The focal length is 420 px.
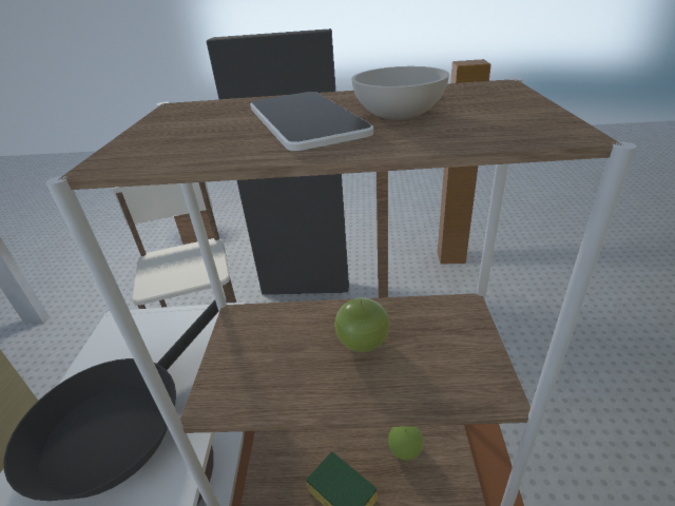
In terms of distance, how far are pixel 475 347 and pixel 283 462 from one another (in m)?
0.446

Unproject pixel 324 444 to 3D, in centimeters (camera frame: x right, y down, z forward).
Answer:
(-2.5, 37.0, 80.3)

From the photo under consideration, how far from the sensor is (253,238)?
7.652 ft

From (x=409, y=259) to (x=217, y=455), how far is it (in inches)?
83.64

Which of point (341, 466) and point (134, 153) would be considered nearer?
point (134, 153)

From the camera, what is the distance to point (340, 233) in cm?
228.8

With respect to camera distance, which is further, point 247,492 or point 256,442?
point 256,442

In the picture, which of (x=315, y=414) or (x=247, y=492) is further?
(x=247, y=492)

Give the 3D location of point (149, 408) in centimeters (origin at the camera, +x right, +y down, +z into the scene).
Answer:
(-31.4, 26.0, 69.4)

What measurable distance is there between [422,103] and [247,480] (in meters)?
0.713

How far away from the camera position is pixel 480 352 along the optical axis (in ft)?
1.824

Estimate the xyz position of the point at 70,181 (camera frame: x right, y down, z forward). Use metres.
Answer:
(-0.202, -0.054, 0.315)

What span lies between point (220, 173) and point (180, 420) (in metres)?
0.340

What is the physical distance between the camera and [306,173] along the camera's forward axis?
309 millimetres

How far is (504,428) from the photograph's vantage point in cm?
172.5

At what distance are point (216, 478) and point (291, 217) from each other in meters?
1.605

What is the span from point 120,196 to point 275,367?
5.767 feet

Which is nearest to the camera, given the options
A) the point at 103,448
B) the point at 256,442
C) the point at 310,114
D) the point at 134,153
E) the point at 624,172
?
the point at 624,172

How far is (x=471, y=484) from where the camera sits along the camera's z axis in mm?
722

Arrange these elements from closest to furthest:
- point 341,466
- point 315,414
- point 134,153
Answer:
point 134,153 → point 315,414 → point 341,466

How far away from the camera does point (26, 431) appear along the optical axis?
0.640m

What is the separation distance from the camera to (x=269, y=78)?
1851mm

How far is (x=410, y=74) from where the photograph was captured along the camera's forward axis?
41.0cm
